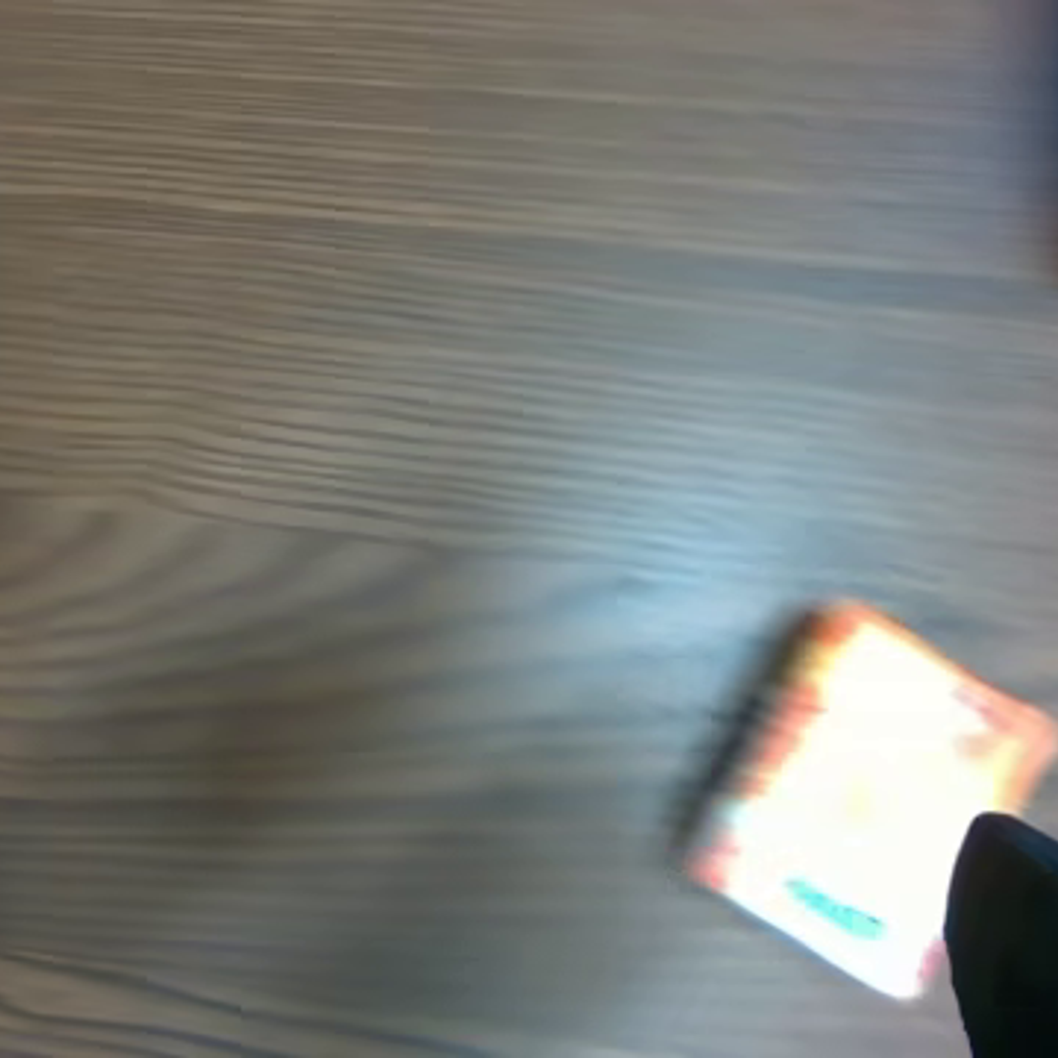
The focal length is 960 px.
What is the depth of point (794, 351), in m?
0.26
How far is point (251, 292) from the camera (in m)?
0.27
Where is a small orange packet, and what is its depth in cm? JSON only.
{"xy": [894, 750], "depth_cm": 21.4}
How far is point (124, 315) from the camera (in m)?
0.27
